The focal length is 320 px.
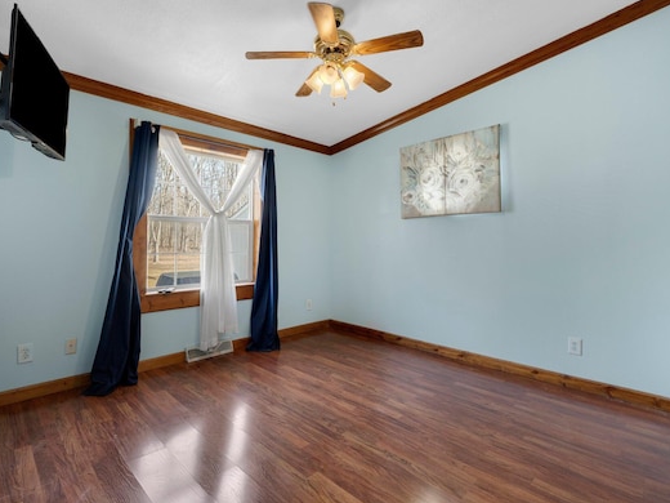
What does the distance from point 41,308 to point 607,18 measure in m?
4.55

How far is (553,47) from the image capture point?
99.0 inches

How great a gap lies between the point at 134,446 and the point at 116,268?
4.46 feet

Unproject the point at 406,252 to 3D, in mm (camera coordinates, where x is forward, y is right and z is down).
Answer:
(3566, 779, 1)

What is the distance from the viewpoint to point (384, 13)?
205 centimetres

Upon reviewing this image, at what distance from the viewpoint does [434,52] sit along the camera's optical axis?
2.51 meters

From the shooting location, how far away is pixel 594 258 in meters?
2.42

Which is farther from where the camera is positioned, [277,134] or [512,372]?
[277,134]

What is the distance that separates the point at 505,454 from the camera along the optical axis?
175cm

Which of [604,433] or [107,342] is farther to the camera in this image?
[107,342]

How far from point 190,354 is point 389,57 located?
10.4 feet

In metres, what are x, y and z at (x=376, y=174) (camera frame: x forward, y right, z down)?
(3.84, 0.49, -0.93)

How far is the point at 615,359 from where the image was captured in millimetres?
2357

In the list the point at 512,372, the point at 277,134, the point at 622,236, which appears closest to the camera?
the point at 622,236

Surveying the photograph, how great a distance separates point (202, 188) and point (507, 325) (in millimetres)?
3098

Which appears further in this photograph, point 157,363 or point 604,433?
point 157,363

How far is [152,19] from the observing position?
194 cm

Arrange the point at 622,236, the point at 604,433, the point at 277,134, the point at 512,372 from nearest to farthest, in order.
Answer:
the point at 604,433, the point at 622,236, the point at 512,372, the point at 277,134

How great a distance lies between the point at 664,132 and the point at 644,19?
2.56ft

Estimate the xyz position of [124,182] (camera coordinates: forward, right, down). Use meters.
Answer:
(2.65, -1.82, -0.59)

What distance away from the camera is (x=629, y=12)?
220cm

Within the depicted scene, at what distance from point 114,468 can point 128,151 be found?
7.65ft

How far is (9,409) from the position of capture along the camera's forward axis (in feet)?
6.86
